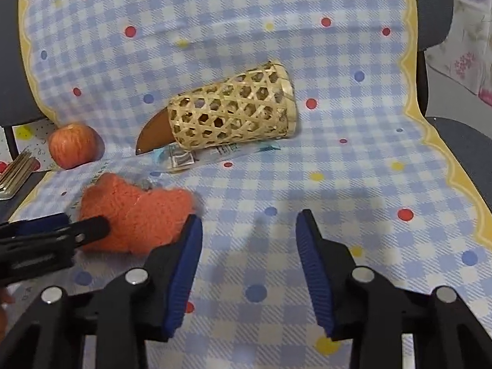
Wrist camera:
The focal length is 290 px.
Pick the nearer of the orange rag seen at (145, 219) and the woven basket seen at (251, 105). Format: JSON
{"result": "orange rag"}
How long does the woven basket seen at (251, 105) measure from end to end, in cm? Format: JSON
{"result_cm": 13.4}
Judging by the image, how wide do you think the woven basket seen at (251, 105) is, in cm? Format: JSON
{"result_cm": 7.1}
